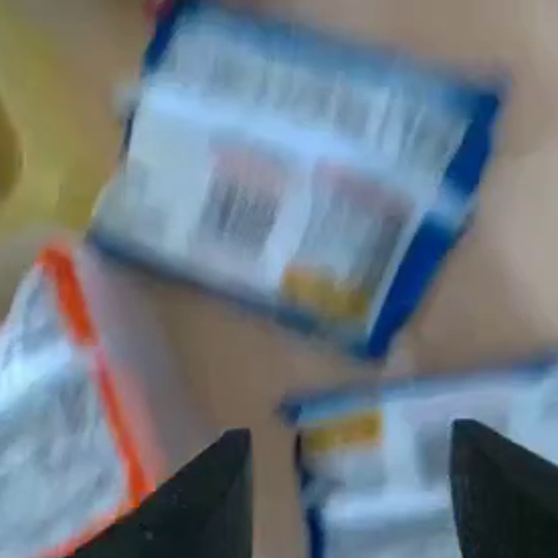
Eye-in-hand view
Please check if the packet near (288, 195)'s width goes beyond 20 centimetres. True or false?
False
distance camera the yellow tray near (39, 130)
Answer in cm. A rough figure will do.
About 25 centimetres
